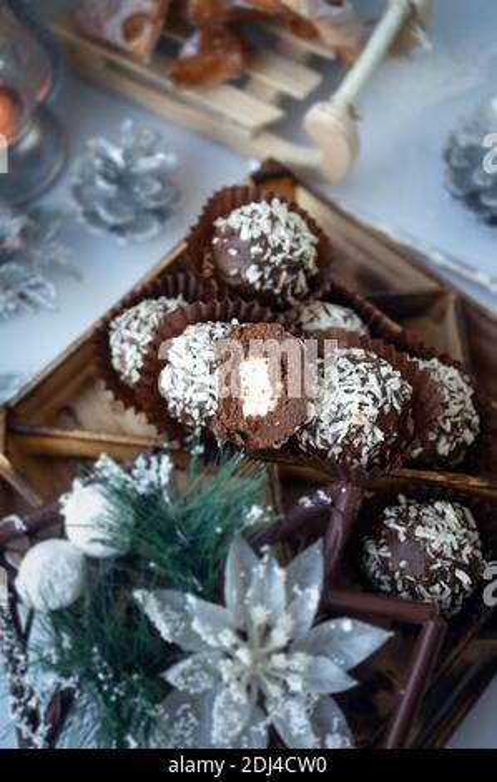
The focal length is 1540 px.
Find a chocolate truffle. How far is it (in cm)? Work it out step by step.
Location: (426, 553)
Endpoints: (364, 538), (482, 571)
Size in the image = √((482 - 364)² + (571 - 538)²) = 123 px
Physical size ≈ 3.5 cm
Distance = focal length · physical size / size in the image = 1540 · 3.5 / 123 = 43.8 cm
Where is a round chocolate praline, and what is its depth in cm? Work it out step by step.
Location: (261, 388)
Endpoints: (253, 450), (271, 323)
Size in the image = √((271 - 253)² + (450 - 323)²) = 128 px
Physical size ≈ 3.6 cm
Distance = focal length · physical size / size in the image = 1540 · 3.6 / 128 = 43.3 cm
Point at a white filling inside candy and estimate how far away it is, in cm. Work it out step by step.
Location: (256, 388)
Endpoints: (253, 358), (260, 416)
Size in the image = √((260 - 253)² + (416 - 358)²) = 58 px
Physical size ≈ 1.7 cm
Distance = focal length · physical size / size in the image = 1540 · 1.7 / 58 = 45.1 cm
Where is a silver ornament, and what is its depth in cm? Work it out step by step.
Location: (127, 183)
Endpoints: (122, 238), (132, 122)
Size in the image = √((132 - 122)² + (238 - 122)²) = 116 px
Physical size ≈ 4.1 cm
Distance = focal length · physical size / size in the image = 1540 · 4.1 / 116 = 54.4 cm
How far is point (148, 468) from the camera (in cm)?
44.2
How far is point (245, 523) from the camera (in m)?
0.421
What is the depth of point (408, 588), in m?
0.438
